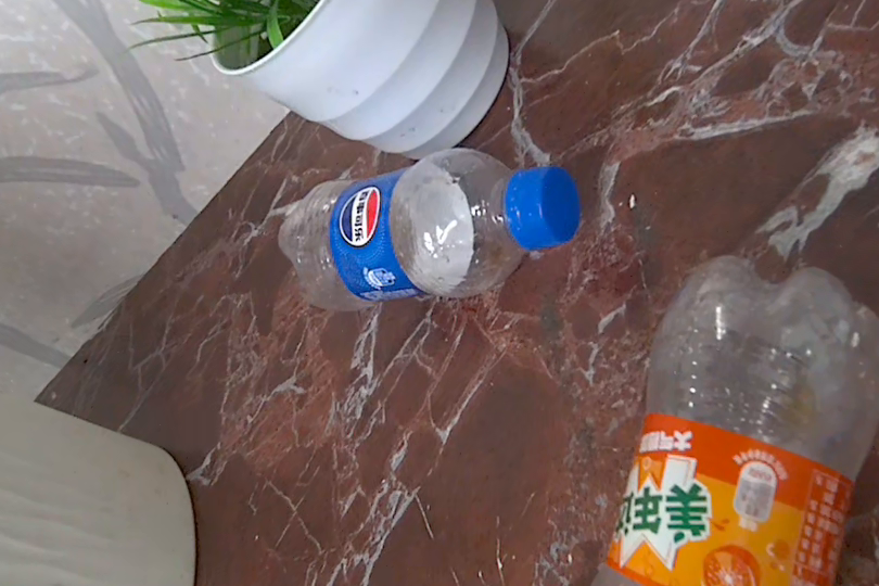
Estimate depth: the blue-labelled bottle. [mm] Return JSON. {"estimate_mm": 310}
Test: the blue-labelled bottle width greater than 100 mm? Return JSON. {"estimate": false}
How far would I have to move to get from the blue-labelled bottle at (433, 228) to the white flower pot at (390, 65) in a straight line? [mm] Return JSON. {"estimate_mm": 81}
